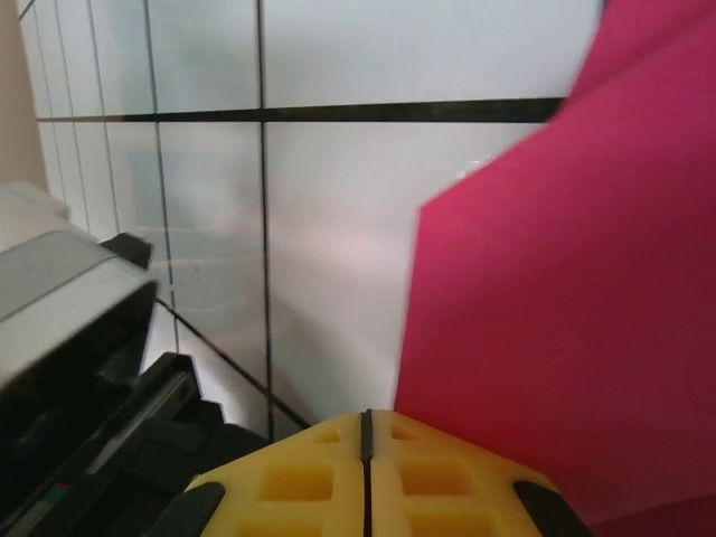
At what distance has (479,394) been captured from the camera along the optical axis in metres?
0.069

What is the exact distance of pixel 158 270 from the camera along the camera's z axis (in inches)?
9.65

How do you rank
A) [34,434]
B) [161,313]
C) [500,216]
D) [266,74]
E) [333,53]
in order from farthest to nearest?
[161,313] > [266,74] > [333,53] > [34,434] > [500,216]

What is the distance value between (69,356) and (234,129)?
98 millimetres

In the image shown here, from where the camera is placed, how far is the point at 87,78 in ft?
0.965

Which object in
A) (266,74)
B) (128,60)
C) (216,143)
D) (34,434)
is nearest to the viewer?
(34,434)

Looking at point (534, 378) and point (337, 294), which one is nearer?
point (534, 378)

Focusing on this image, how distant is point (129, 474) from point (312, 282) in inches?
2.75

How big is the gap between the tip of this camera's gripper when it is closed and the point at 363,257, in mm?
43

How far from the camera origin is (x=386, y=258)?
0.350 ft

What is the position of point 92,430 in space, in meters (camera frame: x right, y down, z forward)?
(-0.074, 0.044, 0.122)

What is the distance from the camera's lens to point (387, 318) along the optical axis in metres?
0.110

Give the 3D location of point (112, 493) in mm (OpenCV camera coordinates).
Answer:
(-61, 55, 109)

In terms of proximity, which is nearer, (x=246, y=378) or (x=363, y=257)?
(x=363, y=257)

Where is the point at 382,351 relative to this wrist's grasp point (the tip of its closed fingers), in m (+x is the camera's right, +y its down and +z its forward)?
(0.004, -0.014, 0.021)

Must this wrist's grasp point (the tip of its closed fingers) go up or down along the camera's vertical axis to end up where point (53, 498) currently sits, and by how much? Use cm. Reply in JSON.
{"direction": "down", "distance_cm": 2.4}

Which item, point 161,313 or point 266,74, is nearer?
point 266,74

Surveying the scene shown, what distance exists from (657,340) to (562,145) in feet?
0.087

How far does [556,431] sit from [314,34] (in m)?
0.105

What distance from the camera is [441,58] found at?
0.280 feet

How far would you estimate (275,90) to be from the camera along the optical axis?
12.9cm

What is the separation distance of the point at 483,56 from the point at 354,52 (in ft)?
0.118

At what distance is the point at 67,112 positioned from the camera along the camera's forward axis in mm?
360

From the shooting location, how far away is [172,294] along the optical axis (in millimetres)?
234

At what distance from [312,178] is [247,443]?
0.078m

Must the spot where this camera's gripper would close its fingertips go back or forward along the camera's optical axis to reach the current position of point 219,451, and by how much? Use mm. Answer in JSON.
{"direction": "forward", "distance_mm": 30}

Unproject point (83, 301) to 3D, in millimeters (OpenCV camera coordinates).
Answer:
(-50, 5, 79)
